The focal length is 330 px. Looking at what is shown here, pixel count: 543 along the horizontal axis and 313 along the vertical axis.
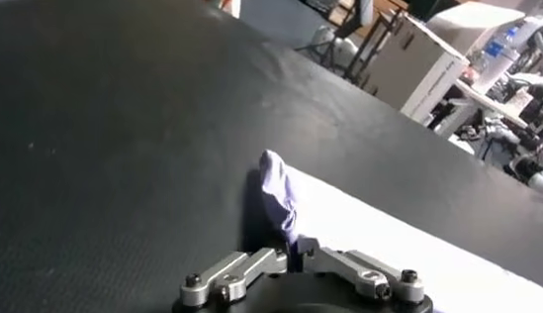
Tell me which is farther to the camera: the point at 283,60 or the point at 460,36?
the point at 460,36

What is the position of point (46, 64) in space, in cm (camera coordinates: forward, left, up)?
(25.5, 17.3, 7.0)

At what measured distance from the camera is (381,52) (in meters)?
1.792

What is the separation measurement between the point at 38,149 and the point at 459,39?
2.665 meters

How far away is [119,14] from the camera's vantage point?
0.375 m

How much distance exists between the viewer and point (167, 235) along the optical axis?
0.189 meters

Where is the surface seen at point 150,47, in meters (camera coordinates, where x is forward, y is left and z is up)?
(0.352, 0.129, 0.116)

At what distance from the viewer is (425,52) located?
1.303 m

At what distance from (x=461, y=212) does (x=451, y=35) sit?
2.418 m

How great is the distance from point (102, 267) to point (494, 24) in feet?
8.491

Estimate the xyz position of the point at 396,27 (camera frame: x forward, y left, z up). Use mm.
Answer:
(1727, -665, 686)

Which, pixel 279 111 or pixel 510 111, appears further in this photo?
pixel 510 111

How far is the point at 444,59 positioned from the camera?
3.874ft

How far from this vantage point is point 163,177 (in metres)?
0.222

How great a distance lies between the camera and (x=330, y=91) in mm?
505

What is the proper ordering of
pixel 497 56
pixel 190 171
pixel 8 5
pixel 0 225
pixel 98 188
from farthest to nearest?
pixel 497 56 → pixel 8 5 → pixel 190 171 → pixel 98 188 → pixel 0 225

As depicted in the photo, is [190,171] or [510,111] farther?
[510,111]

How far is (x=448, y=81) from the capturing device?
47.97 inches

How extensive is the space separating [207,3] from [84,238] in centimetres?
48.2

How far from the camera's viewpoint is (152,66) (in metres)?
0.324

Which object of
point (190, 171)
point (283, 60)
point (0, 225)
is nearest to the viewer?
point (0, 225)

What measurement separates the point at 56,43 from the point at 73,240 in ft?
0.659

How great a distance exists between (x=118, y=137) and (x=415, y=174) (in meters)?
0.357
